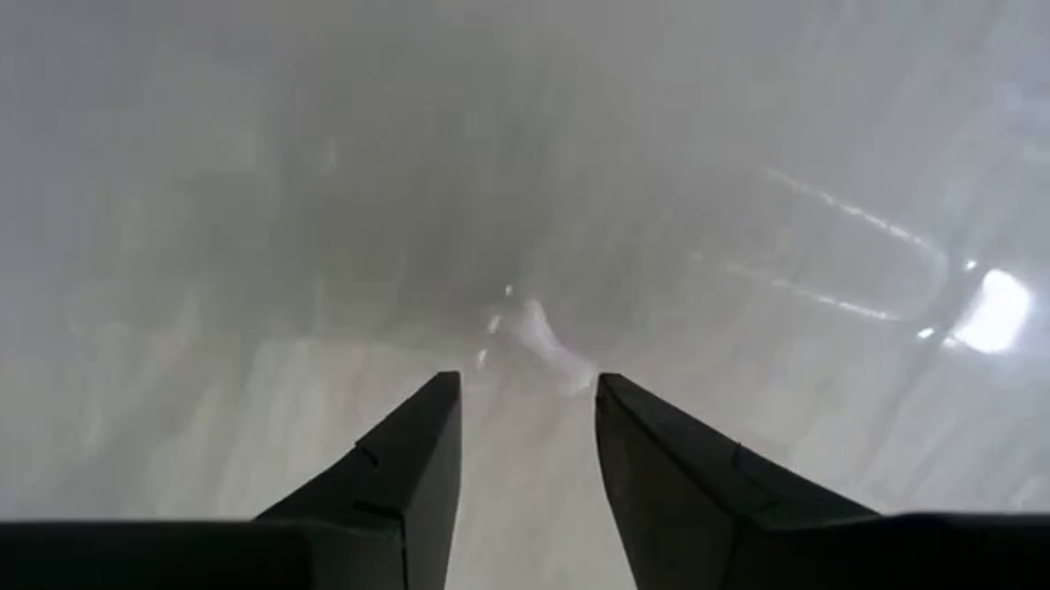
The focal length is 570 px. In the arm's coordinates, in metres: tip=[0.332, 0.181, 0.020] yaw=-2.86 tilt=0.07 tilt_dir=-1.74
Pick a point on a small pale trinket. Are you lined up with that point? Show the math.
Small pale trinket: pixel (527, 327)
Spot straight below the gripper: (533, 367)
Gap right in the picture ≈ -0.002 m
Gap up in the picture ≈ 0.010 m
Picture right, in the arm's axes = (cos(yaw), sin(yaw)) = (cos(-2.86), sin(-2.86)) = (-0.961, -0.278)
Picture up, in the arm's axes = (-sin(yaw), cos(yaw)) = (0.278, -0.961)
Move = gap right × picture right + gap up × picture up = -0.002 × (-0.961, -0.278) + 0.010 × (0.278, -0.961) = (0.005, -0.009) m
New position = tip + move = (0.332, 0.181) + (0.005, -0.009) = (0.337, 0.172) m
Length of the move = √(0.005² + (-0.009)²) = 0.010 m
Lined up (within 0.02 m)? 0.010 < 0.02, so yes
